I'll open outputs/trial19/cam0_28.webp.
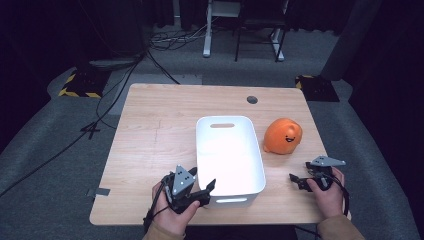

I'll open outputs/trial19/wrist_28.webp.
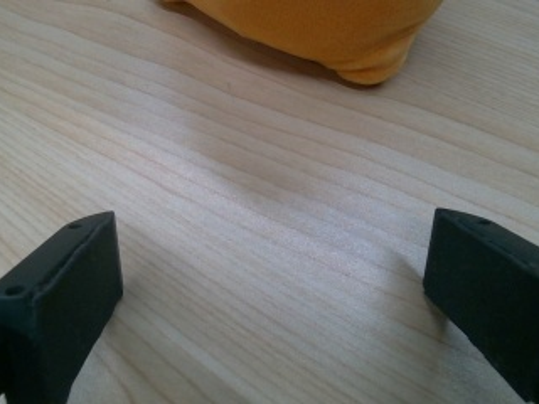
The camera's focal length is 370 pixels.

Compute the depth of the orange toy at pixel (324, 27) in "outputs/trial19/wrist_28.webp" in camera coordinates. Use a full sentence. The estimated depth of the orange toy at pixel (324, 27) in "outputs/trial19/wrist_28.webp" from the camera is 115mm.
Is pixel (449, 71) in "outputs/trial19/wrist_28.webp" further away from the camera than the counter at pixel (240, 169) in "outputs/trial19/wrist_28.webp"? yep
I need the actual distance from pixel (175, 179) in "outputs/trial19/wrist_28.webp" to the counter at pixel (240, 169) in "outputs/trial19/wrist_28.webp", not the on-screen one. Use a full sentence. Going straight from pixel (175, 179) in "outputs/trial19/wrist_28.webp" to the counter at pixel (240, 169) in "outputs/trial19/wrist_28.webp" covers 21mm.
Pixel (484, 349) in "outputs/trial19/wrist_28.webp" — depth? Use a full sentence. From where the picture was taken, pixel (484, 349) in "outputs/trial19/wrist_28.webp" is about 74mm away.
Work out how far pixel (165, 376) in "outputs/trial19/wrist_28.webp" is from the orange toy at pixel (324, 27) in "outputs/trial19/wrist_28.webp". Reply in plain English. Straight-line distance, pixel (165, 376) in "outputs/trial19/wrist_28.webp" to the orange toy at pixel (324, 27) in "outputs/trial19/wrist_28.webp": 110mm.
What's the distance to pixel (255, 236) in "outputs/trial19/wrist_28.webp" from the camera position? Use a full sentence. Pixel (255, 236) in "outputs/trial19/wrist_28.webp" appears at a camera distance of 110mm.
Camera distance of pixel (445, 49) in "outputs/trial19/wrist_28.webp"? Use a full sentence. The distance from the camera to pixel (445, 49) in "outputs/trial19/wrist_28.webp" comes out to 155mm.
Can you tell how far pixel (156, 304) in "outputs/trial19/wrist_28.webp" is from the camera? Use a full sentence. In camera coordinates, pixel (156, 304) in "outputs/trial19/wrist_28.webp" has a depth of 98mm.
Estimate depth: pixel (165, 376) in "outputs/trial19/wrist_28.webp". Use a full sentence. By my estimate, pixel (165, 376) in "outputs/trial19/wrist_28.webp" is 90mm from the camera.
